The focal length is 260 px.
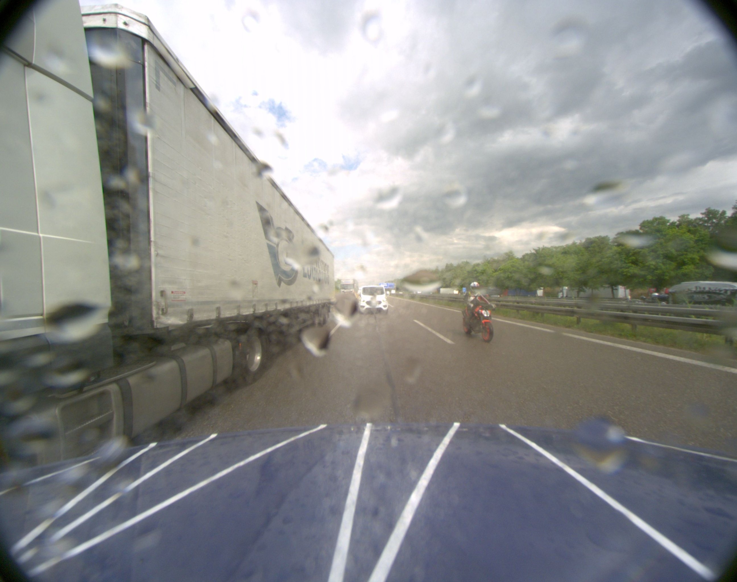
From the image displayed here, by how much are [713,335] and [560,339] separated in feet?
9.36

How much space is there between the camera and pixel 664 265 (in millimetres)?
32299

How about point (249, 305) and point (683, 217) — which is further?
point (683, 217)

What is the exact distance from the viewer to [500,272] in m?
66.6

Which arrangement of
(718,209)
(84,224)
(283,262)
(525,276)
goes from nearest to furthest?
(84,224) < (283,262) < (525,276) < (718,209)

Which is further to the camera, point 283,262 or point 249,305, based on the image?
point 283,262

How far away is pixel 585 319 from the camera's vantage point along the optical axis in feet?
29.7

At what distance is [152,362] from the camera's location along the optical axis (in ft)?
9.41

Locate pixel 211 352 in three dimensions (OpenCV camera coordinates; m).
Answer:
(-2.22, 0.82, 3.64)

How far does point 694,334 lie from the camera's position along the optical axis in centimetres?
598

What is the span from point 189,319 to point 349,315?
15.3m

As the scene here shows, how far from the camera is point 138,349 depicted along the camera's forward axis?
2.26 m

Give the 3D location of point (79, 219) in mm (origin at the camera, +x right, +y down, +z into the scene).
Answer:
(-2015, -517, 1794)

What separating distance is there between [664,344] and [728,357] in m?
1.16

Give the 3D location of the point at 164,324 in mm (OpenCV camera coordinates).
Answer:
(-2009, 300, 2531)

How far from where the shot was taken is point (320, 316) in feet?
37.5

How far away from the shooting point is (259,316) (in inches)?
186

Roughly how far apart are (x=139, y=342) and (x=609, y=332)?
11027 mm

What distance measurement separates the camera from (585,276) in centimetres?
5136

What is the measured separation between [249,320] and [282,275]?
2.01m

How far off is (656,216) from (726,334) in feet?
154

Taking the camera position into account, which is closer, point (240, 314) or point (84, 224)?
point (84, 224)

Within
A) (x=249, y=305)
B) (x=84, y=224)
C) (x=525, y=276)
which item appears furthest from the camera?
(x=525, y=276)
